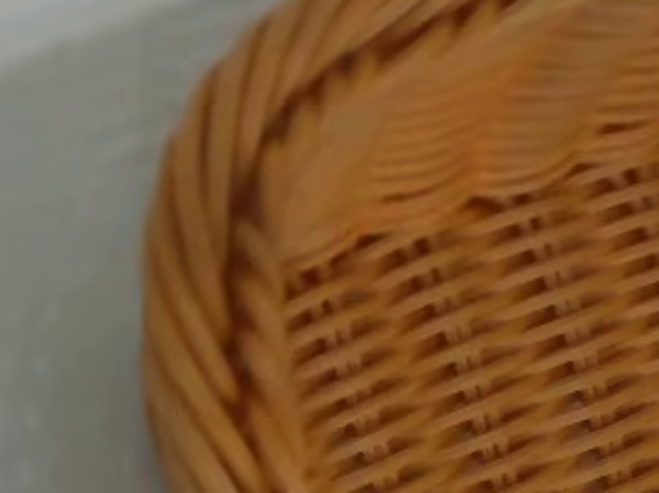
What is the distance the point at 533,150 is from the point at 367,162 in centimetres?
3.8

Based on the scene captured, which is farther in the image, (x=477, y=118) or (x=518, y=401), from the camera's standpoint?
(x=518, y=401)

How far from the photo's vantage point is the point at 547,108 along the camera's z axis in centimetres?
25.6

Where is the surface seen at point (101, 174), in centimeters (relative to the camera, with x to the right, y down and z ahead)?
(-3.9, -1.3, 25.8)

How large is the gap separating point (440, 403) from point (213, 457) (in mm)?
113

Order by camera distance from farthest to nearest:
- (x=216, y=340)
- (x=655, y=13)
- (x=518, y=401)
(x=518, y=401) → (x=655, y=13) → (x=216, y=340)

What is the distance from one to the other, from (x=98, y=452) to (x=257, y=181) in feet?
0.348

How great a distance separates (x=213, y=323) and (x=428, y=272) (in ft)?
0.375

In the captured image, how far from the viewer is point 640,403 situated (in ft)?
0.952

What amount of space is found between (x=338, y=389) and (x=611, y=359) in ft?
0.191

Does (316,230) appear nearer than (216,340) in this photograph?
No

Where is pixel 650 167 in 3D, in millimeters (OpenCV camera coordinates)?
(61, -15, 296)

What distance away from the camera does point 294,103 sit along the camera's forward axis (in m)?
0.167

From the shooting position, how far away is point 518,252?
282 mm

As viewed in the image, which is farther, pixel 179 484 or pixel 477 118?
pixel 477 118

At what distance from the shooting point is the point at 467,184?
0.882 ft

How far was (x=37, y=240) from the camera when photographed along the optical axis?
0.826 ft

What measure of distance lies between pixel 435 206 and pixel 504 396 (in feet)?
0.123

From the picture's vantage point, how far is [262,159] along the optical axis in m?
0.163

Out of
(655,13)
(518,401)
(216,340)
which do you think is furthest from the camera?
(518,401)

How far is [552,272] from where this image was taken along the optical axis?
0.925 ft

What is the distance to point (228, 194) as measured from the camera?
0.160 m

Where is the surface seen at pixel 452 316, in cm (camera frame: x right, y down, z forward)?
(2.2, 1.3, 27.1)
